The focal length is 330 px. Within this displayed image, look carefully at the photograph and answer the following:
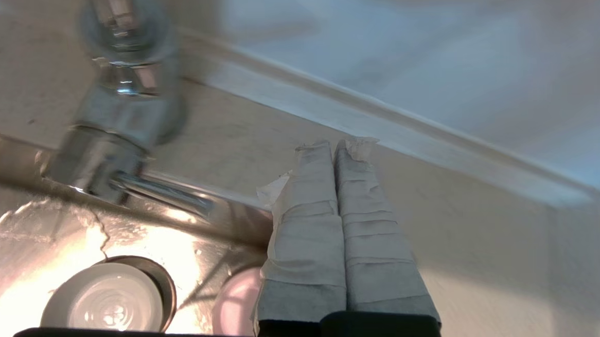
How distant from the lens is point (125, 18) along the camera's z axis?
16.2 centimetres

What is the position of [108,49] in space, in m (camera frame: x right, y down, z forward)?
(-0.100, -0.062, 0.171)

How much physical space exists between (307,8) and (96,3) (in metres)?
0.12

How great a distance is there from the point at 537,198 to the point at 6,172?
0.62 m

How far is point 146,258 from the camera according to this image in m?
0.44

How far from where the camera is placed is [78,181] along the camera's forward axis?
185 mm

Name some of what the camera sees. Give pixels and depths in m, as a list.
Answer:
- sink (15, 253): 0.405 m

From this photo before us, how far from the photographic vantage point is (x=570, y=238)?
12.78 inches

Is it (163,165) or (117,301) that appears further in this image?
(117,301)

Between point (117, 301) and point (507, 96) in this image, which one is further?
point (117, 301)

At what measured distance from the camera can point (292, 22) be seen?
229mm

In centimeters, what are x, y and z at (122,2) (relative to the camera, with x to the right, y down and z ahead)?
(-8.3, -7.7, 15.3)

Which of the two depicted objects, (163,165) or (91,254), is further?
(91,254)

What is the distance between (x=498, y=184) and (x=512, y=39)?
0.588 feet

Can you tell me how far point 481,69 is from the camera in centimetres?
23.5

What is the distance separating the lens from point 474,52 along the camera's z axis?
0.733 ft

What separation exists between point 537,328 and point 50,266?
1.785 ft

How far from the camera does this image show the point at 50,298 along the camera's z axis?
398 mm
